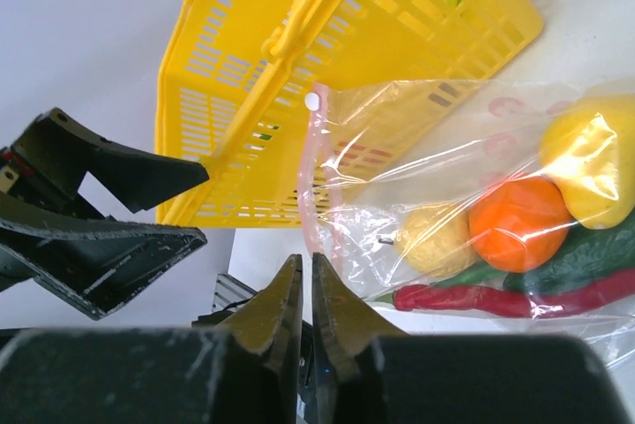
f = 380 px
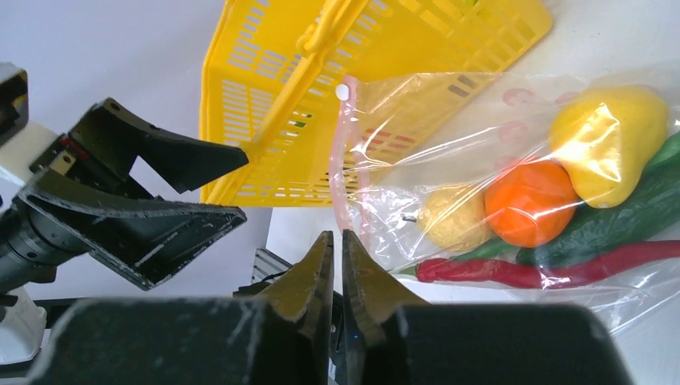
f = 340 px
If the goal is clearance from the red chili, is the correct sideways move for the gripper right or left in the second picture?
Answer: left
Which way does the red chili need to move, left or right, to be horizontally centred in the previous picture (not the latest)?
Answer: left
